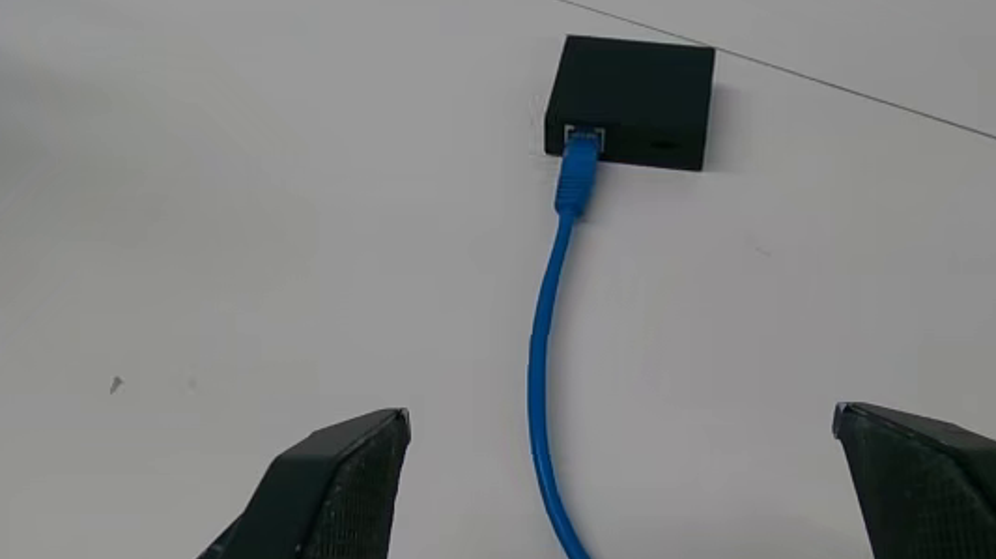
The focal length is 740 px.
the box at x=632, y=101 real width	57 mm
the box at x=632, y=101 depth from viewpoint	268 mm
